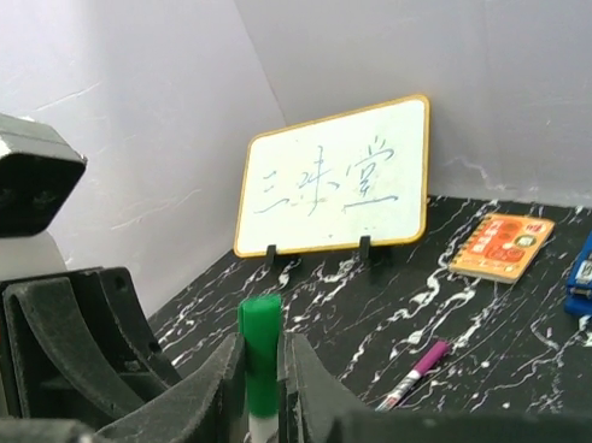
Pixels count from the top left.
Input: Quick one: is the pen at (441, 347) leftward of the tool tip?
Output: No.
Input: how far in front of the tool tip is the pen at (441, 347), along the approach
Tell me briefly.
Output: Still 6.4 in.
